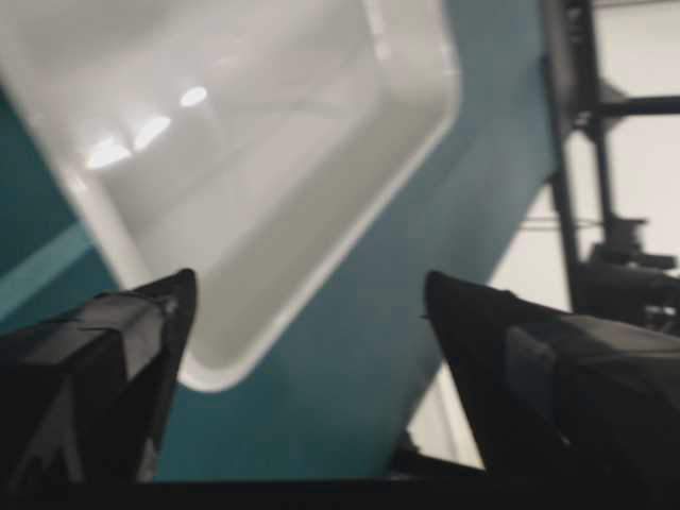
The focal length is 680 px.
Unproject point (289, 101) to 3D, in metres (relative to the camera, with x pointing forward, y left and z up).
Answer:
(0.371, 0.021, 0.082)

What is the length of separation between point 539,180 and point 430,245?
0.264 m

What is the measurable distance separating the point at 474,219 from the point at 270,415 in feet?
0.985

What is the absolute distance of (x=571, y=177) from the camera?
2.662 ft

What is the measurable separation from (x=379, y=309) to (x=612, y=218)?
2.103 ft

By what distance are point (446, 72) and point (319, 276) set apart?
192 mm

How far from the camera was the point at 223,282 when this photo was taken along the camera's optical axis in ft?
1.079

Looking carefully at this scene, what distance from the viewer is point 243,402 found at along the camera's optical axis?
367 millimetres

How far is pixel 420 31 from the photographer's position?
0.434 metres

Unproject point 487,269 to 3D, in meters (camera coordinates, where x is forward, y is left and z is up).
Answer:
(0.638, -0.151, -0.017)

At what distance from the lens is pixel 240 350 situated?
0.289 metres

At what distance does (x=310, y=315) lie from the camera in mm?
413

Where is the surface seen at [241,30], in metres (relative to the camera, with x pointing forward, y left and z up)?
(0.337, 0.043, 0.110)

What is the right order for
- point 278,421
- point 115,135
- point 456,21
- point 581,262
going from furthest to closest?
point 581,262, point 456,21, point 278,421, point 115,135

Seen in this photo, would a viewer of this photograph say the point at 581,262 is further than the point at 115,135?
Yes

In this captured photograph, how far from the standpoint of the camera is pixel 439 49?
1.434 ft

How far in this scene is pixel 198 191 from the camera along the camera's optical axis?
32.0cm

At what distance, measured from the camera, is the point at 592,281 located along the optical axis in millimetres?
859

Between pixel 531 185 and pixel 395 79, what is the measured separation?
0.322 metres

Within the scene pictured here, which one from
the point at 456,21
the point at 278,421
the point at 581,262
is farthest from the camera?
the point at 581,262

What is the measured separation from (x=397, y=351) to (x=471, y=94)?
0.234 metres

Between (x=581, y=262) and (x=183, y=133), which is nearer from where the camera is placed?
(x=183, y=133)

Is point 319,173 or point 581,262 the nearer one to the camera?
point 319,173
